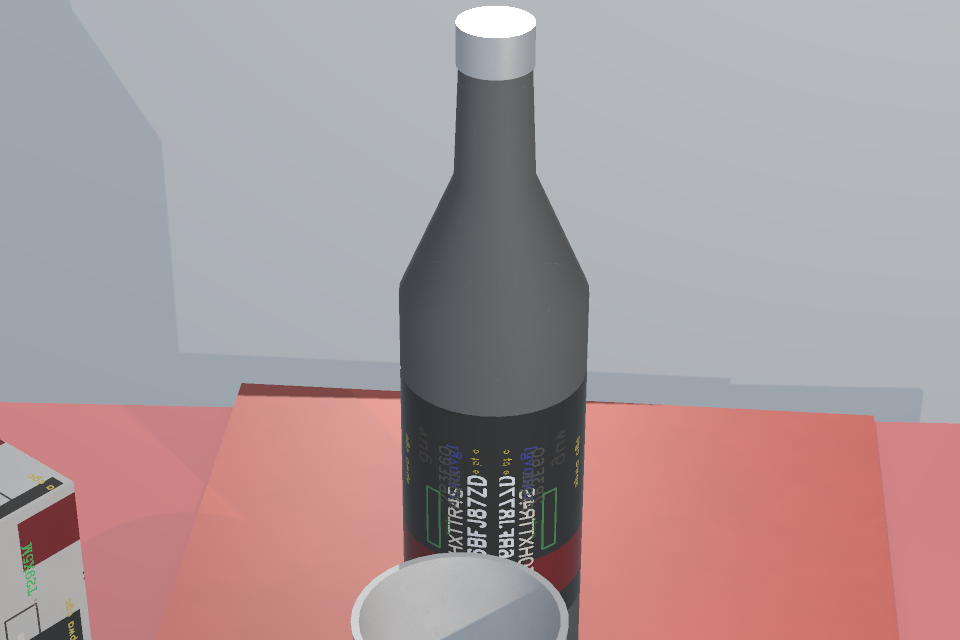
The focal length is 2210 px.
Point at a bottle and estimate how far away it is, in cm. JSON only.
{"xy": [495, 335], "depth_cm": 85.0}
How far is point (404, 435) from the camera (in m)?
0.906
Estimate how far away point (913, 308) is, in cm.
138.0
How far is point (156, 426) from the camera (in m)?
1.133
